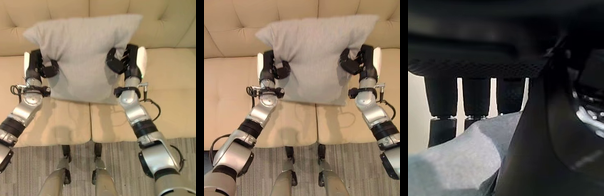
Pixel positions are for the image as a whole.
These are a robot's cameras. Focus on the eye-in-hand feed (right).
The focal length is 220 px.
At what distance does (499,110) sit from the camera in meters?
0.136

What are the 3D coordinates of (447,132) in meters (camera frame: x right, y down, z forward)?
(-0.039, 0.023, 0.142)

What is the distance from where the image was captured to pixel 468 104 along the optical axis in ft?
0.449

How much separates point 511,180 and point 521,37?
5.7 centimetres

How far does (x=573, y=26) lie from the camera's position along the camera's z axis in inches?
2.43

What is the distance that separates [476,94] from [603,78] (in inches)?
3.06

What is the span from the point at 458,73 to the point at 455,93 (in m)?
0.050

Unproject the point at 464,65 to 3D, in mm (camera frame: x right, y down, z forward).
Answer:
(-16, -12, 82)

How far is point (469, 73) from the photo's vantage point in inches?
3.55

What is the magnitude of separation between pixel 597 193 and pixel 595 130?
0.024 m

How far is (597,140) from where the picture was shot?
0.061 m

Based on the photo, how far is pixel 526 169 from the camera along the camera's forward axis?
0.081 m

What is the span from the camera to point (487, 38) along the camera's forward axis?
67mm

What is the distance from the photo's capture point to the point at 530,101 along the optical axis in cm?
8.1

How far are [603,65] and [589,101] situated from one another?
0.040 ft

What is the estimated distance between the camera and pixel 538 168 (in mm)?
77

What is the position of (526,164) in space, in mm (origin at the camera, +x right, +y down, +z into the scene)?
(8, 25, 81)
